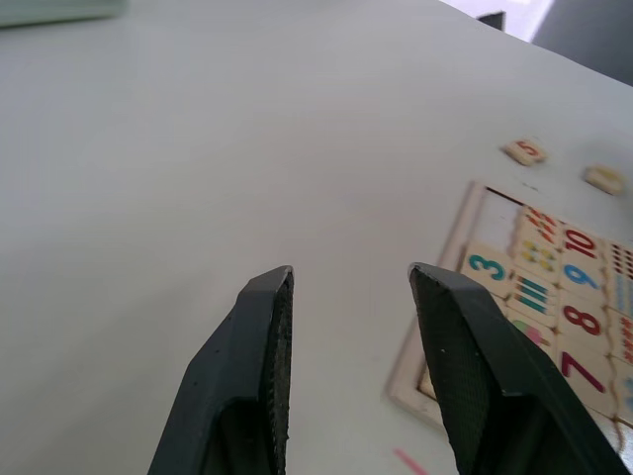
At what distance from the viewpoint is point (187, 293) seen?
172 millimetres

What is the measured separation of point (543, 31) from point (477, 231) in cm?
96.5

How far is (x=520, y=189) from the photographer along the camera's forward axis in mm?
302

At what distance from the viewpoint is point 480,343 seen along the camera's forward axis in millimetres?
65

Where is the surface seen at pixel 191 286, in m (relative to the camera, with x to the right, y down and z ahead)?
(-0.057, 0.022, 0.175)

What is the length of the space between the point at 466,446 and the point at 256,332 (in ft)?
0.140

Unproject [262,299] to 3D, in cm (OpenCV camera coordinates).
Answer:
(-1.1, 1.2, 7.7)

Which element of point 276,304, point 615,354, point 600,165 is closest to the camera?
point 276,304

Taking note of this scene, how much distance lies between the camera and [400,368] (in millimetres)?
170

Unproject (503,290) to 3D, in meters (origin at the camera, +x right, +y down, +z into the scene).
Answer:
(0.103, 0.030, 0.214)

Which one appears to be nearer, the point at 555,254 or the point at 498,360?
the point at 498,360

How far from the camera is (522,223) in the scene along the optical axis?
0.265 metres

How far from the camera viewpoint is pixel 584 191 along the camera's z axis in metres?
0.324

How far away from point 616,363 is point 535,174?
6.98 inches

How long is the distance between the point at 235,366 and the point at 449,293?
0.044 metres

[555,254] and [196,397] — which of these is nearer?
[196,397]

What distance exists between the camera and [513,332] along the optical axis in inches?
2.64

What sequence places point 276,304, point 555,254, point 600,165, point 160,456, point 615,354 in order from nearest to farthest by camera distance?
point 160,456 → point 276,304 → point 615,354 → point 555,254 → point 600,165

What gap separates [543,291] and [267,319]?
0.670 feet

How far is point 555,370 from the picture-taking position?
0.062 m

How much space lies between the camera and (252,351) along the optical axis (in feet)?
0.210

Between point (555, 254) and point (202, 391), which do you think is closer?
point (202, 391)

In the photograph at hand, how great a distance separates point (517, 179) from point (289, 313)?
287mm
